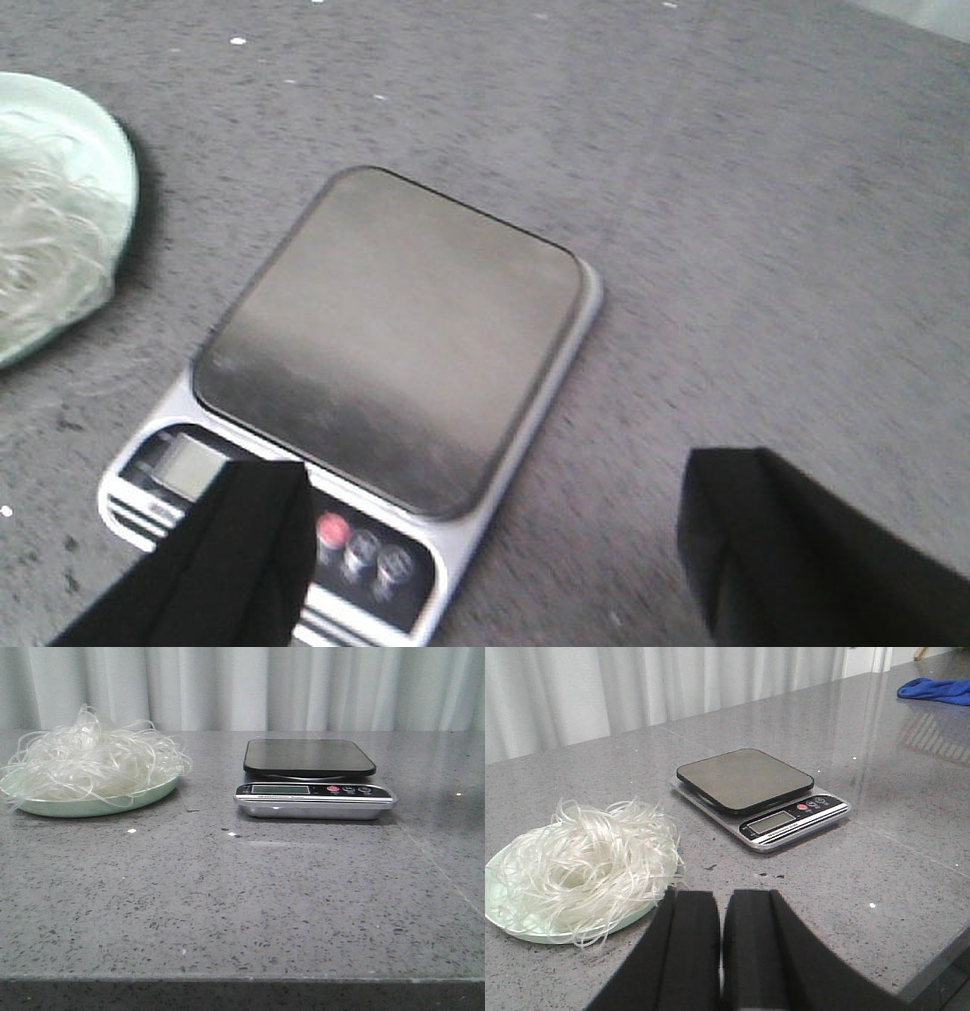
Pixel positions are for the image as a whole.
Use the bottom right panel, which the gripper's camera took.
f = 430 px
Need depth of the blue cloth located at column 957, row 692 from the camera. Give it in centimetres.
Answer:
93.5
Seen from the camera, which is farther off, the point at column 828, row 727 or the point at column 700, row 838?
Answer:
point at column 828, row 727
What is the distance between the camera and the point at column 573, row 805, in centimetres?
Answer:
56.9
What depth does the camera see the point at column 543, row 783 at, in centimetres?
Answer:
63.1
